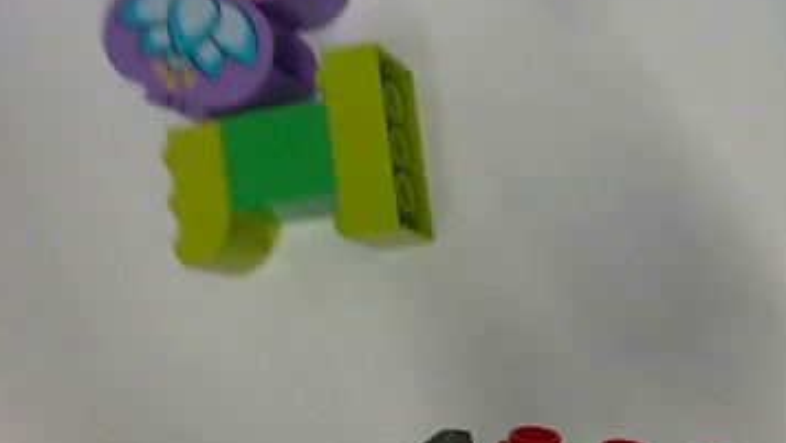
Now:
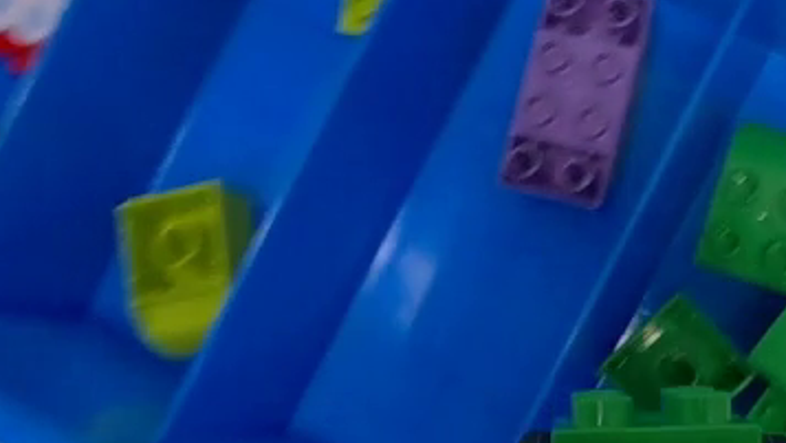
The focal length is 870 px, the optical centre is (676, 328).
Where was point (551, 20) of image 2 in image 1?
out of view
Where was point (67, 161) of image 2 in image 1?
out of view
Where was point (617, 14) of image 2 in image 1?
out of view
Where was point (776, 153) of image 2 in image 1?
out of view
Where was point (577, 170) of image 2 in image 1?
out of view
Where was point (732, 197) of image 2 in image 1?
out of view
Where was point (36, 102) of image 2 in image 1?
out of view
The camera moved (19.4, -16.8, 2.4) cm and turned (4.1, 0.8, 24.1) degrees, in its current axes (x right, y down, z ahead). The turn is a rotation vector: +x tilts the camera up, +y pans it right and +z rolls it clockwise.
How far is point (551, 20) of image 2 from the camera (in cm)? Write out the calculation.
In image 1: out of view, so can't triangulate
Depth by eye ~ 25.0 cm
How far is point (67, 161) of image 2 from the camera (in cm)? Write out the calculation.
In image 1: out of view, so can't triangulate
Depth by eye ~ 24.8 cm
